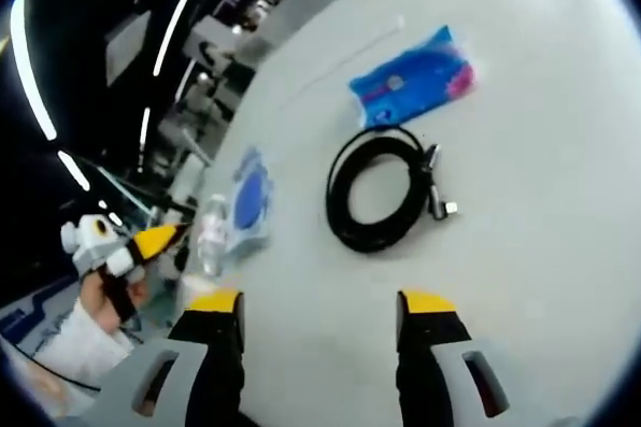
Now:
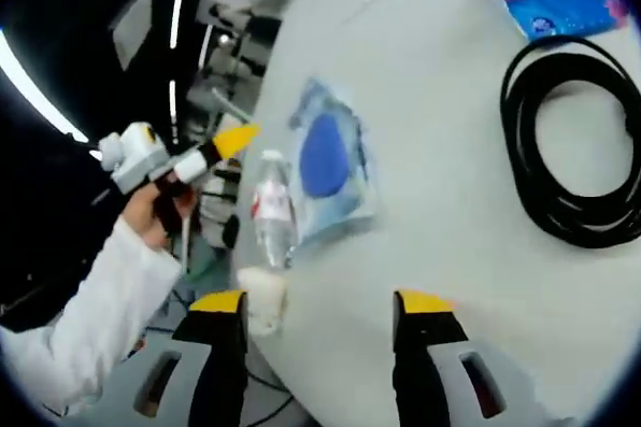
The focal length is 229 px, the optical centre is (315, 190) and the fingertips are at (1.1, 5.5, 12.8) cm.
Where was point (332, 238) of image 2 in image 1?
[244, 254]
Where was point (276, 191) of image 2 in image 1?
[217, 223]
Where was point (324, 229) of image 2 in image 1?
[239, 246]
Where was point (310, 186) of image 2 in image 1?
[238, 221]
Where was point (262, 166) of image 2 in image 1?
[211, 204]
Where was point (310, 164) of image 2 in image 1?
[241, 206]
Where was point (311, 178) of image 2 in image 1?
[240, 216]
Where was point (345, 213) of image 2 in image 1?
[251, 236]
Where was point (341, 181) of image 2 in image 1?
[254, 218]
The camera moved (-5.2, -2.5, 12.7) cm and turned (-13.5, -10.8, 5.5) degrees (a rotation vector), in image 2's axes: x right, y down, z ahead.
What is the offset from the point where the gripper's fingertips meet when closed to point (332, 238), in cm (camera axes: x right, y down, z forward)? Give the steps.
In image 1: (244, 254)
Lens distortion: too large to triangulate
Depth by eye ≈ 22.5 cm
Right of the camera = (x − centre x) × depth / focal length = (332 − 315) × 22.5 / 229 = 1.7 cm
Down from the camera = (y − centre y) × depth / focal length = (238 − 190) × 22.5 / 229 = 4.7 cm
From the fingertips = (right, down, depth) − fingertips = (1.7, 4.7, 22.5) − (1.1, 5.5, 12.8) = (0.6, -0.8, 9.7) cm
Is that point where the fingertips would close? no
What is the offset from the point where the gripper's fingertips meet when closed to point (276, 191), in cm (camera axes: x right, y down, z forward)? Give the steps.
In image 1: (217, 223)
Lens distortion: too large to triangulate
Depth by eye ≈ 29.6 cm
Right of the camera = (x − centre x) × depth / focal length = (276 − 315) × 29.6 / 229 = -5.0 cm
Down from the camera = (y − centre y) × depth / focal length = (191 − 190) × 29.6 / 229 = 0.1 cm
From the fingertips = (right, down, depth) − fingertips = (-5.0, 0.1, 29.6) − (1.1, 5.5, 12.8) = (-6.1, -5.4, 16.8) cm
Is that point where the fingertips would close? no
